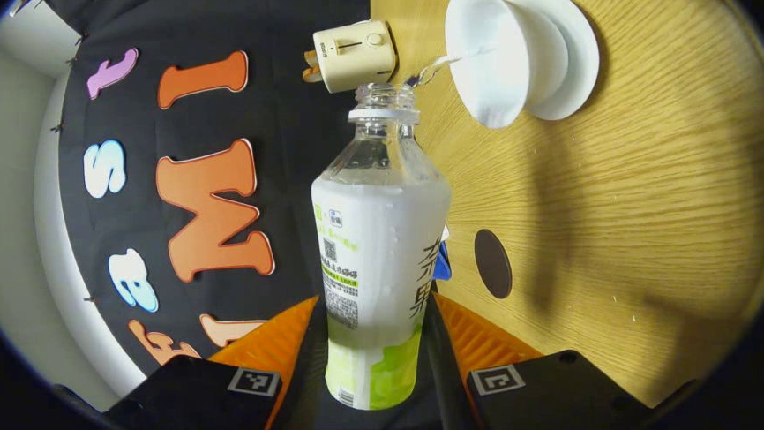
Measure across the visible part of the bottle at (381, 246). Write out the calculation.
True size ≈ 4.6 cm
Edges: (319, 251), (441, 242)
Apparent size = √((441 − 319)² + (251 − 242)²) = 122 px
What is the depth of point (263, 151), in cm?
62.5
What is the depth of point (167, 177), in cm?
58.6
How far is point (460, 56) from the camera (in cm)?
14.1
